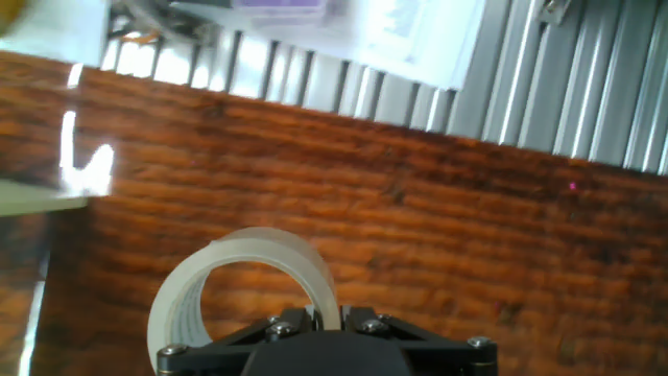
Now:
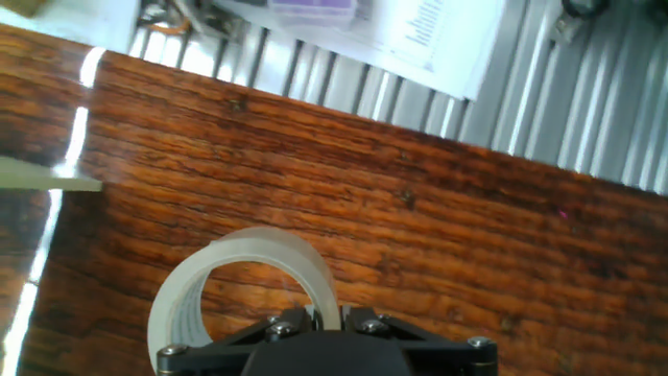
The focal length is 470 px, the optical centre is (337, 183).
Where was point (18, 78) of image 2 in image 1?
out of view
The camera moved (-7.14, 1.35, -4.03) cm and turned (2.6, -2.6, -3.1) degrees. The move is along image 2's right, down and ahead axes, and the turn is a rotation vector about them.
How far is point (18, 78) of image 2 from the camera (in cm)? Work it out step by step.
Match in image 1: out of view, so can't triangulate
Estimated depth ≈ 56.7 cm
